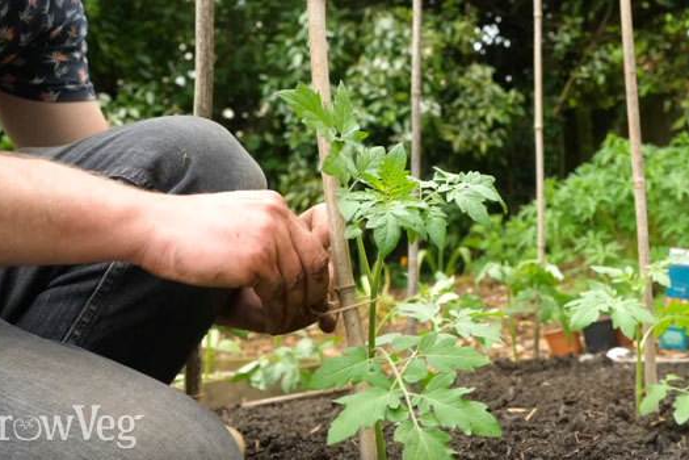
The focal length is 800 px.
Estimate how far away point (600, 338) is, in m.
3.277
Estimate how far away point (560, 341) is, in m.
3.391
